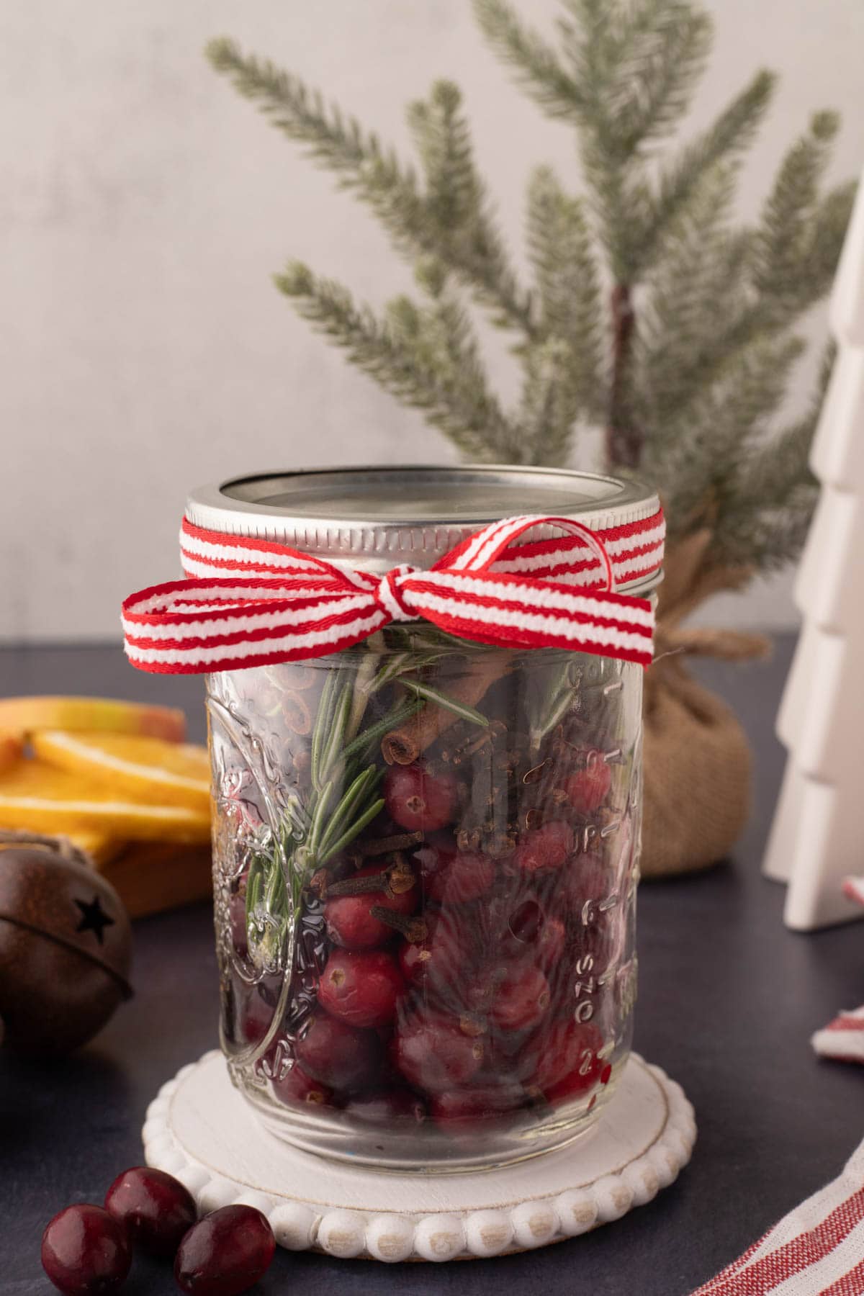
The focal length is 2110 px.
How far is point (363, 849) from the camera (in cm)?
37.9
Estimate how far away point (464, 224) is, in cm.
57.2
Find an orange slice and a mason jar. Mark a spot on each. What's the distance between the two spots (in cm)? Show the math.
Orange slice: pixel (132, 765), depth ≈ 55.0 cm
Mason jar: pixel (430, 836), depth ≈ 37.7 cm
Gap across the image ≈ 7.8 cm
Depth gap = 55.0 - 37.7 = 17.3 cm
Straight-line distance = √(gap across the image² + depth gap²) = √(7.8² + 17.3²) = 19.0 cm
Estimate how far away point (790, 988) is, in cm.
50.0
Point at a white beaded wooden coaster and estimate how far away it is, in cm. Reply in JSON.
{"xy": [419, 1200], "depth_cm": 38.9}
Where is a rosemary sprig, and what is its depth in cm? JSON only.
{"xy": [319, 811], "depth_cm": 38.4}
